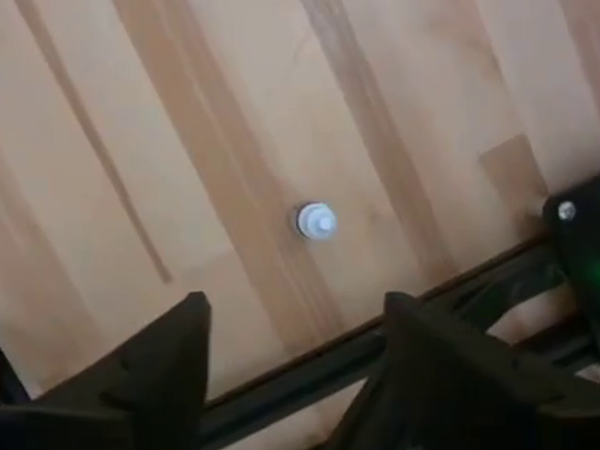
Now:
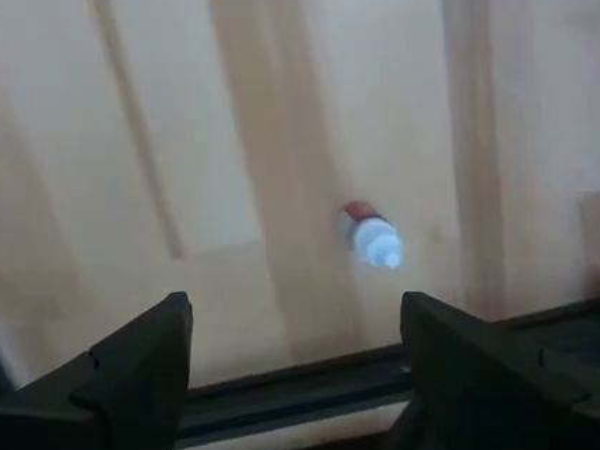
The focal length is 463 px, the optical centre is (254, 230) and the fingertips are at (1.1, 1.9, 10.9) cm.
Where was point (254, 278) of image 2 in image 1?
[235, 286]
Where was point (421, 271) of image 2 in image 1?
[376, 250]
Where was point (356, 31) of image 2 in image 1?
[264, 74]
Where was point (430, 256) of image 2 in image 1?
[377, 234]
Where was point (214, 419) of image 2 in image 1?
[225, 421]
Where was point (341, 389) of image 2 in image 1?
[332, 366]
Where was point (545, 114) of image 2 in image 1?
[426, 100]
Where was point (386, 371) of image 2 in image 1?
[368, 340]
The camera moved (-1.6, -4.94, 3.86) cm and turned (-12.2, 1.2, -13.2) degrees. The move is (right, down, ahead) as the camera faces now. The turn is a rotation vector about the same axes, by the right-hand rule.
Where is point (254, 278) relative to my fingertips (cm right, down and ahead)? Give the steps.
In image 1: (235, 286)
Lens distortion: small
With the camera's turn undone = (235, 286) rotated by (12.2, -1.2, 13.2) degrees = (224, 181)
Shift in y = 181 − 278 = -97 px
Pixels from centre = 181 − 230 = -49 px
Depth = (focal length × move down − pixels from centre × move ahead) / shift = (463 × (-4.94) − (-49) × 3.86) / (-97) = (-2287.22 − (-189.14)) / (-97) = -2098.08 / (-97) = 21.6 cm
Right of the camera = (x − centre x) × depth / focal length = (254 − 254) × 21.6 / 463 = 0.0 cm
Down from the camera = (y − centre y) × depth / focal length = (278 − 230) × 21.6 / 463 = 2.2 cm
From the fingertips = (right, down, depth) − fingertips = (0.0, 2.2, 21.6) − (1.1, 1.9, 10.9) = (-1.1, 0.3, 10.7) cm
Between the fingers? no
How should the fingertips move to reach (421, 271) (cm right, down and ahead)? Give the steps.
In image 1: (376, 250)
Lens distortion: small
With the camera's turn undone = (376, 250) rotated by (12.2, -1.2, 13.2) degrees = (370, 178)
Shift in y = 178 − 271 = -93 px
Pixels from centre = 178 − 230 = -52 px
Depth = (focal length × move down − pixels from centre × move ahead) / shift = (463 × (-4.94) − (-52) × 3.86) / (-93) = (-2287.22 − (-200.72)) / (-93) = -2086.5 / (-93) = 22.4 cm
Right of the camera = (x − centre x) × depth / focal length = (421 − 254) × 22.4 / 463 = 8.1 cm
Down from the camera = (y − centre y) × depth / focal length = (271 − 230) × 22.4 / 463 = 2.0 cm
From the fingertips = (right, down, depth) − fingertips = (8.1, 2.0, 22.4) − (1.1, 1.9, 10.9) = (7.0, 0.1, 11.5) cm
Between the fingers? no
